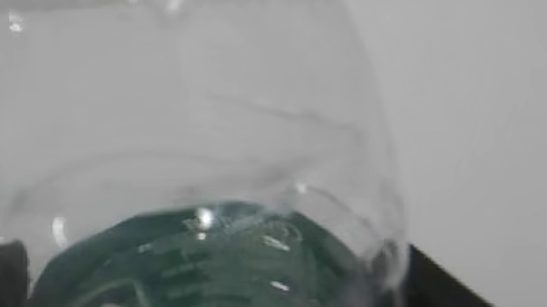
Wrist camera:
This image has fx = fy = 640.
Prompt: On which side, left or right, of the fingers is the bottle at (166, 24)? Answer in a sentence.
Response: The bottle at (166, 24) is positioned to the gripper's left.

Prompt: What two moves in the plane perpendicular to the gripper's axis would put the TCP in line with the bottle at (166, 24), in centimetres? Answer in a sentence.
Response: Aligning the claw with the bottle at (166, 24) in the gripper's own frame takes 1.1 cm to the left and 2.4 cm down.

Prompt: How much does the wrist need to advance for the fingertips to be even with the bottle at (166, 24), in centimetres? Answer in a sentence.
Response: The forward distance from the fingertips along the approach axis to the bottle at (166, 24) is 26.2 cm.

